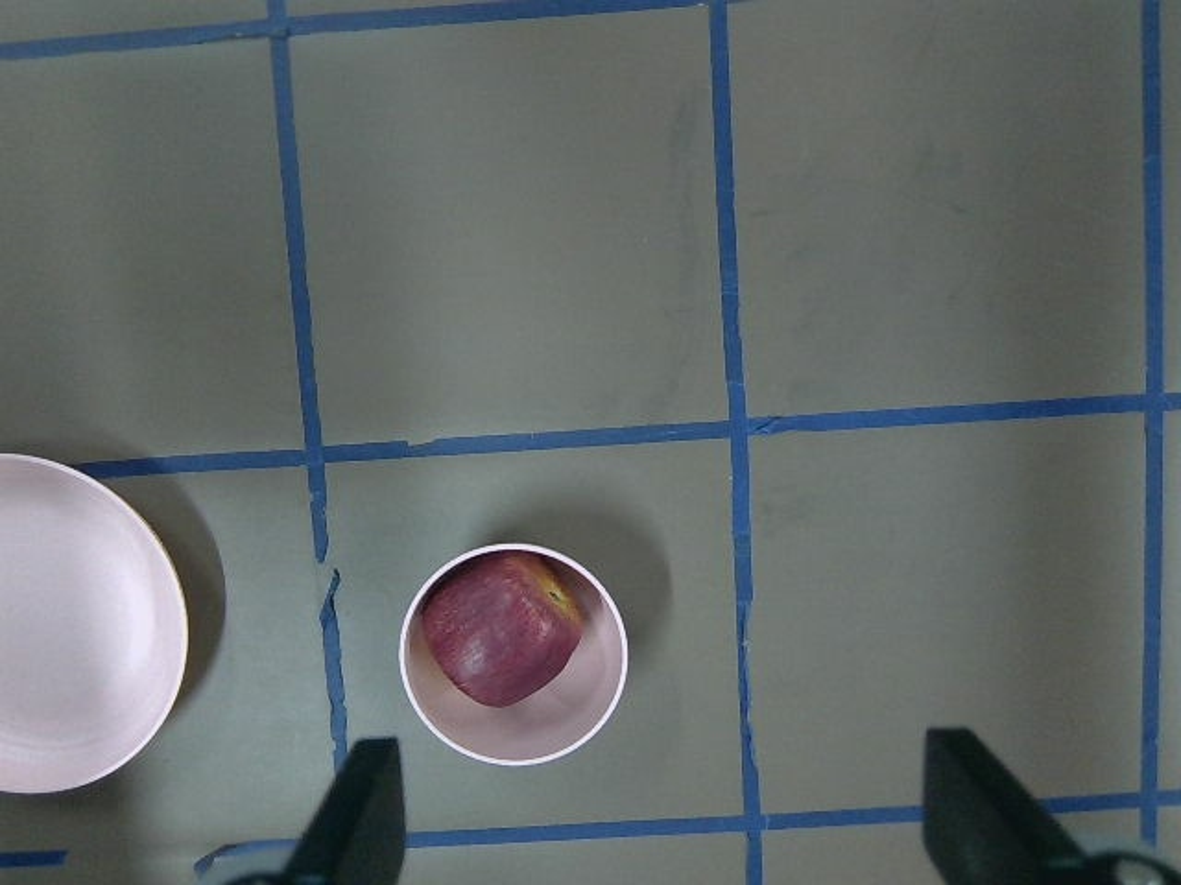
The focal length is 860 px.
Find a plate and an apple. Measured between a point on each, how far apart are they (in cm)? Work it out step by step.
Plate: pixel (93, 603), depth ≈ 49.4 cm
Apple: pixel (502, 622), depth ≈ 46.0 cm
Difference in the image plane ≈ 24.1 cm
Depth difference = 49.4 − 46.0 = 3.4 cm
Distance = √(difference in the image plane² + depth difference²) = √(24.1² + 3.4²) = 24.3 cm
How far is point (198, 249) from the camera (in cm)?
47.8
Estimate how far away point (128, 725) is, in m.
0.490
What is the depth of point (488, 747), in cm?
47.2
